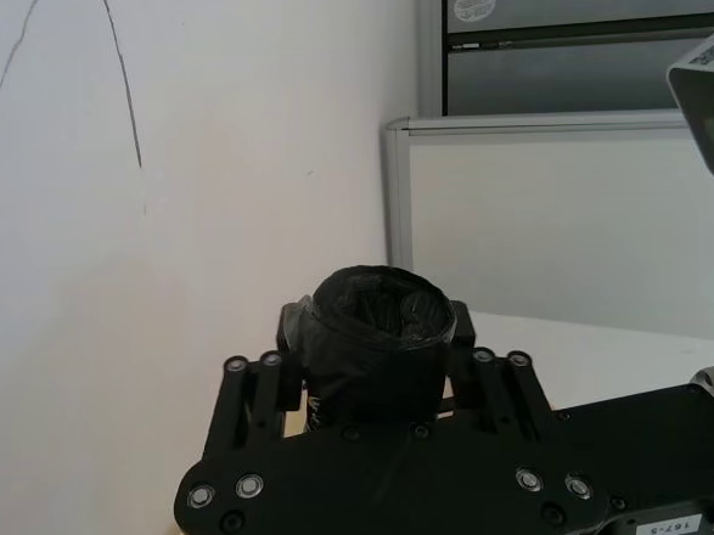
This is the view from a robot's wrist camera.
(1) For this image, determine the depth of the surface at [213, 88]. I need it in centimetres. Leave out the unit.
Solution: 33.1
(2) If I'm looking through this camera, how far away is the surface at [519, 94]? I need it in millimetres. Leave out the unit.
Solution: 816
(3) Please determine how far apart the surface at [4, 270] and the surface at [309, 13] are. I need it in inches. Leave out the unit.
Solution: 14.1
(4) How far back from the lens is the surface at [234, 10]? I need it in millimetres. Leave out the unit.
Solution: 340
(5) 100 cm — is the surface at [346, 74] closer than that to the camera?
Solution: yes
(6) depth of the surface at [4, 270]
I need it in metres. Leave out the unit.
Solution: 0.209
